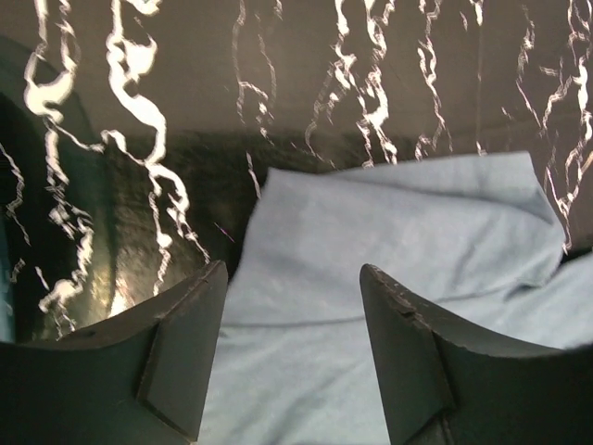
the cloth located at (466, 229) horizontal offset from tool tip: Right 5 inches
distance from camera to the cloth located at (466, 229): 10 inches
